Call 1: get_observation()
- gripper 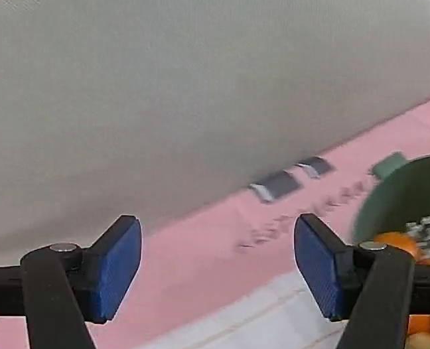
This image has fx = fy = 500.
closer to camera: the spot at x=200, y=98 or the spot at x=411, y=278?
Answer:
The spot at x=411, y=278
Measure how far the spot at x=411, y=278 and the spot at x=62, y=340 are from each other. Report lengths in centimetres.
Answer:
6.5 centimeters
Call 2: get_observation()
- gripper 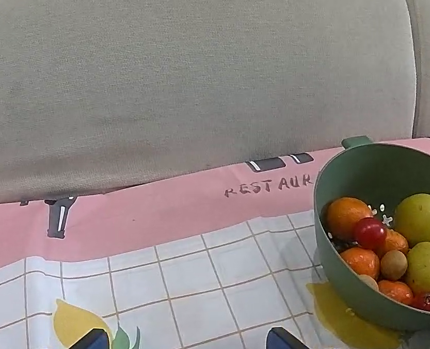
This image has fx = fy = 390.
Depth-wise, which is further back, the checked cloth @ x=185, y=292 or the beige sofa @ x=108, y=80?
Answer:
The beige sofa
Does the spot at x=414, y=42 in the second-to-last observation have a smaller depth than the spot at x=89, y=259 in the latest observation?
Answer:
No
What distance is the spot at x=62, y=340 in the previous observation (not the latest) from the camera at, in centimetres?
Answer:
7.2 centimeters
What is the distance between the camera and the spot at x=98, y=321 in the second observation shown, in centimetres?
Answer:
30.1 centimeters
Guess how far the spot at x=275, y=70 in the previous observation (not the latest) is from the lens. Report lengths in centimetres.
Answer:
48.1 centimeters
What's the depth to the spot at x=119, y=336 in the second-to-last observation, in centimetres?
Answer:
40.9 centimeters
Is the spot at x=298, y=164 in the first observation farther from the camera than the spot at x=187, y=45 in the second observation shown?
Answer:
Yes
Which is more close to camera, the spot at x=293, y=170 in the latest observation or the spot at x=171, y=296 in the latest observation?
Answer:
The spot at x=171, y=296 in the latest observation
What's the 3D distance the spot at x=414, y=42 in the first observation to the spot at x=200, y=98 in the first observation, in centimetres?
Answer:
26.3 centimeters
